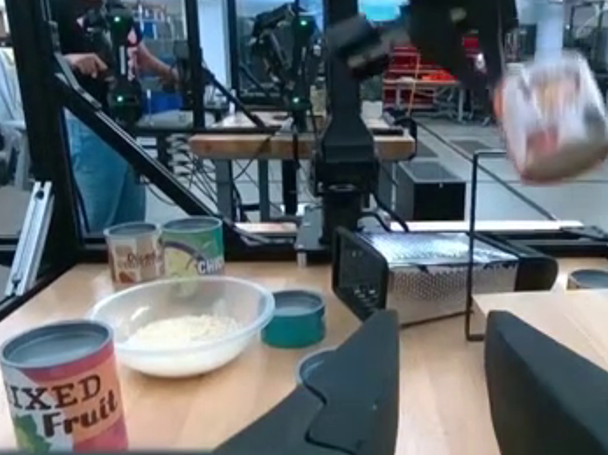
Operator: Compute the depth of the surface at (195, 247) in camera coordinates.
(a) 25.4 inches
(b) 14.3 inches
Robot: a
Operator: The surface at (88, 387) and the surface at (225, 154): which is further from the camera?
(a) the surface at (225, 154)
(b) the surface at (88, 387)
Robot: a
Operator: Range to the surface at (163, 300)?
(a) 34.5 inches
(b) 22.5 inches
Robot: b
